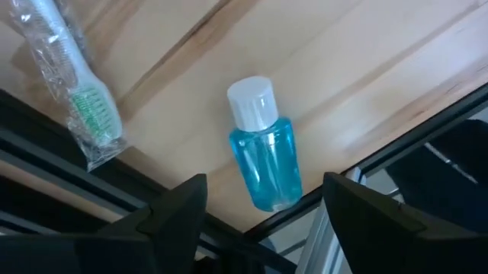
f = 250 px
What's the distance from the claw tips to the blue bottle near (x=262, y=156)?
About 0.027 m straight-line.
